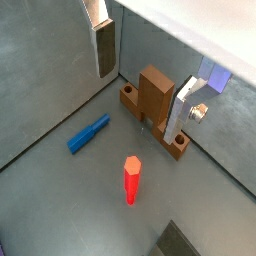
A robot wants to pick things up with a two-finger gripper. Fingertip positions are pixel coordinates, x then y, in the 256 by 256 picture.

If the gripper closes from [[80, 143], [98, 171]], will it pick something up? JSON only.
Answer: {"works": false, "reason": "finger_hits_object"}

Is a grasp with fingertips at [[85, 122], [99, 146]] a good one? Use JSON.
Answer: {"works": true}

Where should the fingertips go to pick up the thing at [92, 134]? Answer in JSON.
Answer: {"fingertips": [[83, 127], [97, 143]]}

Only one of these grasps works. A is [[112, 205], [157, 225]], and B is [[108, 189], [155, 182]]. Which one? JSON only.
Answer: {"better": "B", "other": "misses"}

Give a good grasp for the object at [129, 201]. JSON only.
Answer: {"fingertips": [[117, 176], [146, 181]]}

